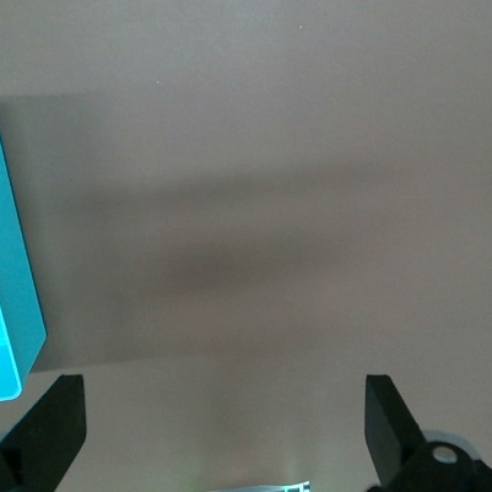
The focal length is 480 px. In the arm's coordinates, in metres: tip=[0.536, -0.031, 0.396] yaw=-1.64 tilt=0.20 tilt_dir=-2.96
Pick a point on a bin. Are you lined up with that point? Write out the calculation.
Bin: pixel (5, 248)
Going straight down, the gripper lands at: (229, 160)
Offset right in the picture ≈ -0.240 m
Offset up in the picture ≈ -0.076 m
Picture right, in the arm's axes = (cos(yaw), sin(yaw)) = (cos(-1.64), sin(-1.64)) = (-0.069, -0.998)
Picture up, in the arm's axes = (-sin(yaw), cos(yaw)) = (0.998, -0.069)
Move = offset right × picture right + offset up × picture up = -0.240 × (-0.069, -0.998) + (-0.076) × (0.998, -0.069) = (-0.059, 0.245) m
Target = tip + move = (0.536, -0.031) + (-0.059, 0.245) = (0.477, 0.214) m
Length of the move = √((-0.059)² + 0.245²) = 0.252 m
Lined up (within 0.02 m)? 0.252 ≥ 0.02, so no
